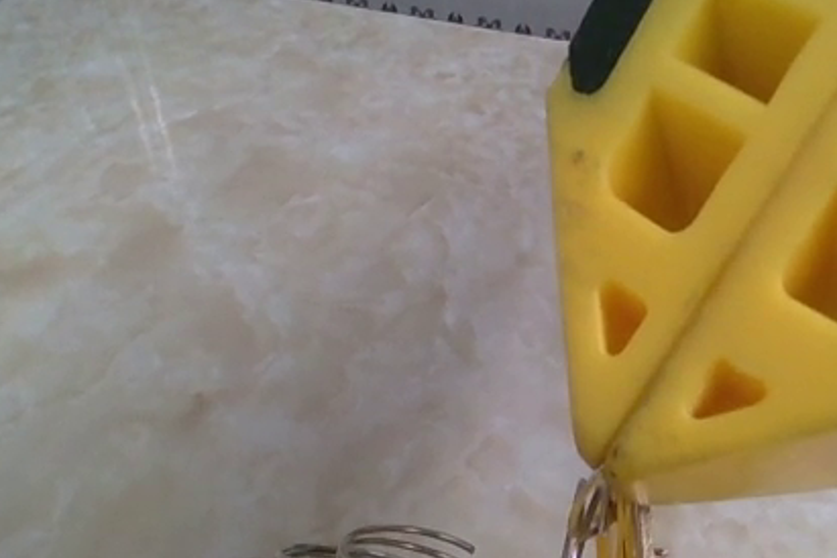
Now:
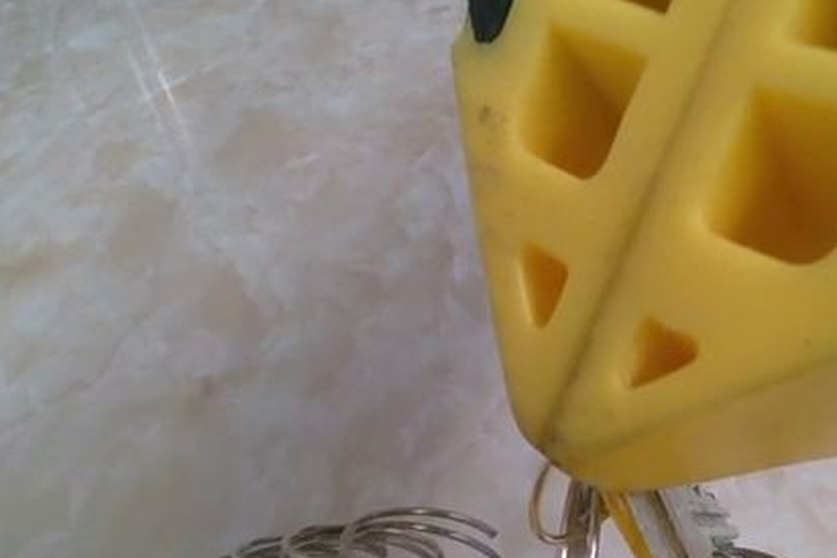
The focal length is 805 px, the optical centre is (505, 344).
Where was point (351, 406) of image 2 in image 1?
[340, 433]
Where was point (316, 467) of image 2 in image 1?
[302, 488]
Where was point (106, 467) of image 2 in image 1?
[93, 472]
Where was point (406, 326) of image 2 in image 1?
[397, 363]
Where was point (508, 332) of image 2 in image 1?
moved
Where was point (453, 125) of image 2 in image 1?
[451, 182]
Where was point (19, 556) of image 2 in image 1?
out of view
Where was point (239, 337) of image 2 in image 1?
[234, 359]
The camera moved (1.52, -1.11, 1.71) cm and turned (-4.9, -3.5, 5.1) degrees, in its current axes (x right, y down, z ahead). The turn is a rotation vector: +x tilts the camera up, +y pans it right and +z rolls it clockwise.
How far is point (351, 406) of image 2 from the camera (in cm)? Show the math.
Same point in image 1: (340, 433)
Lens distortion: small
Without the rotation = (340, 433) rotated by (4.9, 3.5, -5.1) degrees = (397, 375)
Disparity in x = 397 - 351 = 46 px
Pixels from centre = 397 - 505 = -108 px
Depth = (focal length * move right - pixels from centre * move ahead) / disparity = (805 * 1.52 - (-108) * 1.71) / 46 = (1223.6 - (-184.68)) / 46 = 1408.28 / 46 = 30.6 cm
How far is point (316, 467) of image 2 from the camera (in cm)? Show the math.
Same point in image 1: (302, 488)
Lens distortion: small
Without the rotation = (302, 488) rotated by (4.9, 3.5, -5.1) degrees = (366, 431)
Disparity in x = 366 - 316 = 50 px
Pixels from centre = 366 - 505 = -139 px
Depth = (focal length * move right - pixels from centre * move ahead) / disparity = (805 * 1.52 - (-139) * 1.71) / 50 = (1223.6 - (-237.69)) / 50 = 1461.29 / 50 = 29.2 cm
